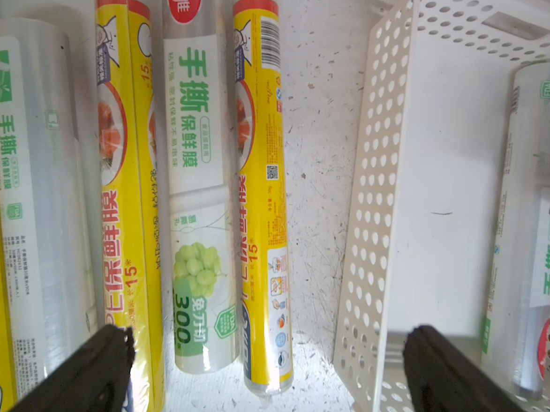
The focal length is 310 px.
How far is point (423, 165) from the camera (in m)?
0.322
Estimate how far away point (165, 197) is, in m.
0.266
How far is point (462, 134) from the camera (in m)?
0.335
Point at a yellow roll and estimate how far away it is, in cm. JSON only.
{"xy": [261, 175], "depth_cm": 24.6}
